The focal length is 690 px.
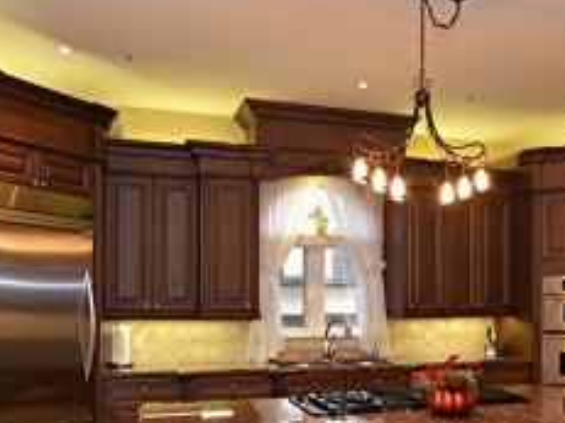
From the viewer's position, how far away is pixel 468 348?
6.39m

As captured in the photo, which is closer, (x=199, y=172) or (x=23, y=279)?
(x=23, y=279)

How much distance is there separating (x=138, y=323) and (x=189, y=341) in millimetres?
425

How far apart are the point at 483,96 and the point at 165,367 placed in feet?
10.8

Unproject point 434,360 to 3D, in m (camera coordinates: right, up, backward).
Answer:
(1.41, -1.38, -6.10)

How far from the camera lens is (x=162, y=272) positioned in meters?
5.59

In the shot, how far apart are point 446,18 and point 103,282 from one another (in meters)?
3.12

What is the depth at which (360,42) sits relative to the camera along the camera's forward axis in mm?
4432

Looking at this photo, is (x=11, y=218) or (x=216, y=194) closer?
(x=11, y=218)

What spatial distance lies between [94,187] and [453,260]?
3.09 m

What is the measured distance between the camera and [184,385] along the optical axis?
5.20 m

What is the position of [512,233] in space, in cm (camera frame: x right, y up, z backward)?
(221, -21, -634)

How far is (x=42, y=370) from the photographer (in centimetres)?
471

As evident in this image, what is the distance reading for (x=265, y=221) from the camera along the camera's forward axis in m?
5.83

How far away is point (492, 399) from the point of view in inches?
127

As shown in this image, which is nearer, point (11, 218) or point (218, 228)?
point (11, 218)

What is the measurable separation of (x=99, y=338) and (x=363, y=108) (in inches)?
109

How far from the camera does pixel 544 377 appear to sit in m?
5.73

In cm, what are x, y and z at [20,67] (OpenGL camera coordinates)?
(-175, 95, -530)

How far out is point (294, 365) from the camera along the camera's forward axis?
17.7ft

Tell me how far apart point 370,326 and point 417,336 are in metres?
0.62
